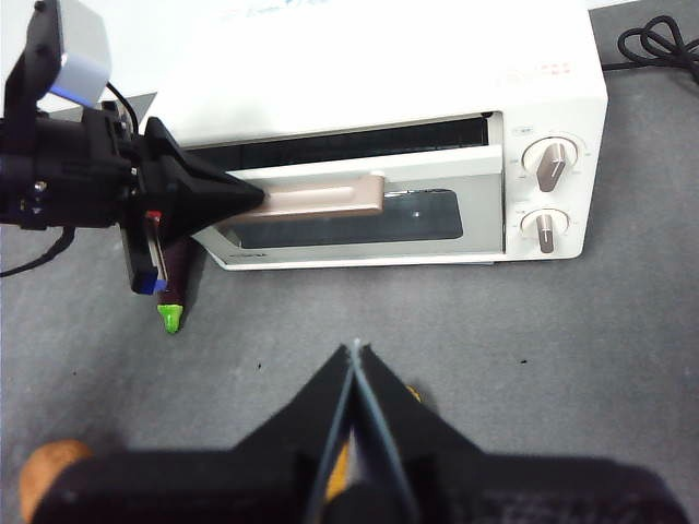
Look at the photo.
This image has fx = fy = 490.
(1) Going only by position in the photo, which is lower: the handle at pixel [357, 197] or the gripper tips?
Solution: the gripper tips
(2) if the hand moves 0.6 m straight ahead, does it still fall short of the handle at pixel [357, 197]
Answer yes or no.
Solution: no
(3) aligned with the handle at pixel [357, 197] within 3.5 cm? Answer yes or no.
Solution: yes
